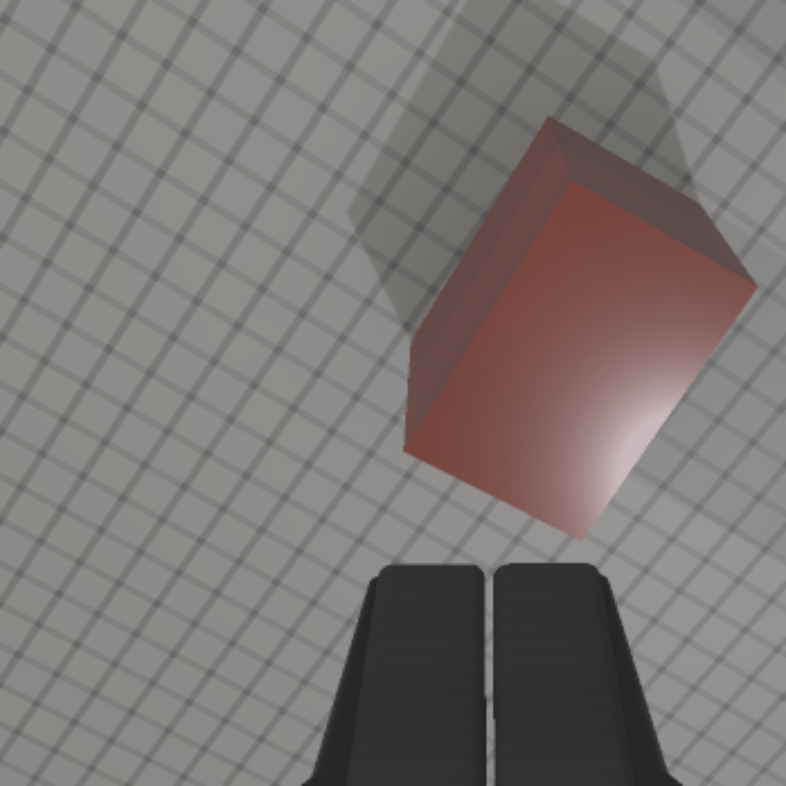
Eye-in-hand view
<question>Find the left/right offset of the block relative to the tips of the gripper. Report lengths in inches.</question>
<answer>0.5 in to the right</answer>
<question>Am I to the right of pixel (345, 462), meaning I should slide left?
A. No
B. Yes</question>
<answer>B</answer>
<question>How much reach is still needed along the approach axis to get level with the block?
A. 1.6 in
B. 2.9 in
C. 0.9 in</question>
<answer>B</answer>
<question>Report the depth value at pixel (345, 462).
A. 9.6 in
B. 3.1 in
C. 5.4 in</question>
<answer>A</answer>
